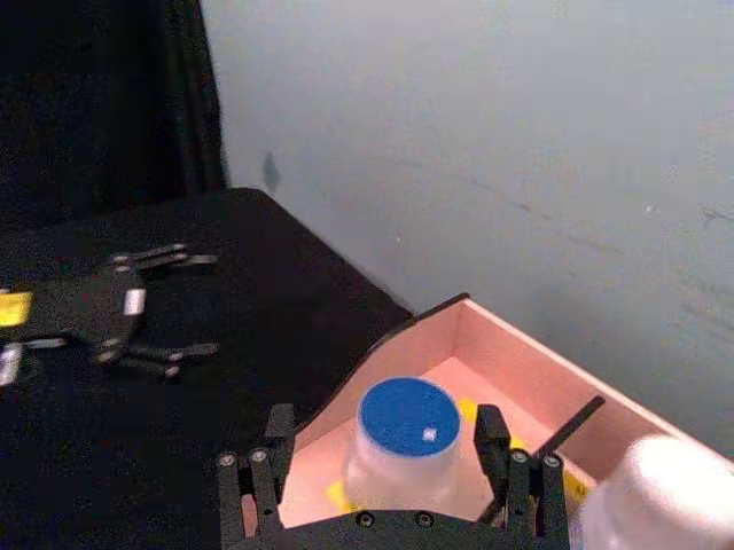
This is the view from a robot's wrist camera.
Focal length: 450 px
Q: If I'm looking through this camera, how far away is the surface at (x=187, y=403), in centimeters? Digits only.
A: 40.8
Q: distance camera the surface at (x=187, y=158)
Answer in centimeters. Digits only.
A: 86.9
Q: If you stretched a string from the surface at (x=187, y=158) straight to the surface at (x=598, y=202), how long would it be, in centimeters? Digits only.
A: 77.5
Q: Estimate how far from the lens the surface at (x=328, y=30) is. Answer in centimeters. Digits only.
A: 49.8
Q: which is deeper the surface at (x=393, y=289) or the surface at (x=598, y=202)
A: surface at (x=393, y=289)
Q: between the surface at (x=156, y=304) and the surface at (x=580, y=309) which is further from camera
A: surface at (x=156, y=304)
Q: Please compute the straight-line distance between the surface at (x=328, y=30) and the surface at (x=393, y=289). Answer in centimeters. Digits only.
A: 30.5
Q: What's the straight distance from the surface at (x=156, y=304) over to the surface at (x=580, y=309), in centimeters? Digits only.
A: 45.2
